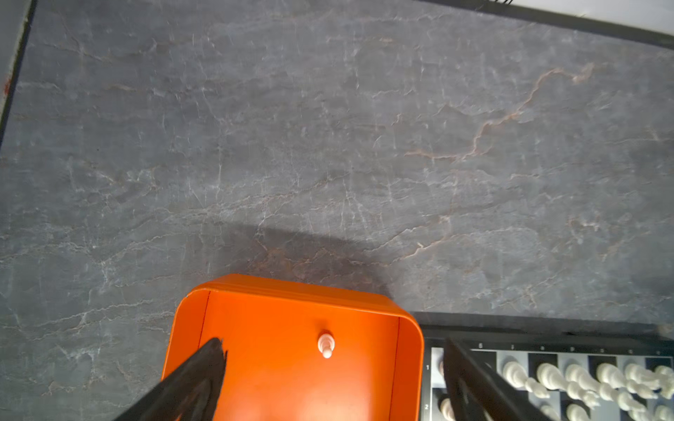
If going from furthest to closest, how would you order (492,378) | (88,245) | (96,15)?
(96,15) → (88,245) → (492,378)

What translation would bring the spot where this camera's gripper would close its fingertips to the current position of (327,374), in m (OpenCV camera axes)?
(-0.006, 0.089, 0.126)

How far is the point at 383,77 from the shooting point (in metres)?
0.259

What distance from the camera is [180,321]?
0.169 metres

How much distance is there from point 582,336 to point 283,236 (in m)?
0.309

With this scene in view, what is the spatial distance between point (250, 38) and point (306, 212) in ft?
0.602

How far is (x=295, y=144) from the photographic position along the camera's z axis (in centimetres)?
24.3

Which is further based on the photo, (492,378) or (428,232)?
(428,232)

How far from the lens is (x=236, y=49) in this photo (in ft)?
0.812

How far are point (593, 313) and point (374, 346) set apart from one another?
0.790 feet

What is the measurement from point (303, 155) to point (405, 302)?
17.3 cm

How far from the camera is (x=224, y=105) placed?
0.241 m

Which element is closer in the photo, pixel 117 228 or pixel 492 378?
pixel 492 378

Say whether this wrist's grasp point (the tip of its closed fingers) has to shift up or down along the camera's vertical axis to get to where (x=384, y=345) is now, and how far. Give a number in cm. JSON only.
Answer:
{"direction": "down", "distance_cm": 6.7}

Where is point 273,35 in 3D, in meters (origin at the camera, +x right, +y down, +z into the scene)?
(-0.066, -0.179, 0.253)

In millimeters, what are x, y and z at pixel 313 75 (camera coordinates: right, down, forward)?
(-23, -139, 252)

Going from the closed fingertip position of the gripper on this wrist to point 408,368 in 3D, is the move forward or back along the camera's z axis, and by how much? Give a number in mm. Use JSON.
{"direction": "forward", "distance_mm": 99}

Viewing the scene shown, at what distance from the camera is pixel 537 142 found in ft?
0.874

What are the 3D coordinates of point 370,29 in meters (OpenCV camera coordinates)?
(0.040, -0.193, 0.263)

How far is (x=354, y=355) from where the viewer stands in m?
0.224

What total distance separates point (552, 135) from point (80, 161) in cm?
49.3

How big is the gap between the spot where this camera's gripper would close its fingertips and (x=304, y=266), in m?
0.140

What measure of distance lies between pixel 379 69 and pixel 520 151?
0.587 feet

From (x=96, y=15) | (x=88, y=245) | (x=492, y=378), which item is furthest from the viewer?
(x=96, y=15)

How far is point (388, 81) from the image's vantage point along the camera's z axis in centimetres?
25.8

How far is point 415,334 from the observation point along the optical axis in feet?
0.608
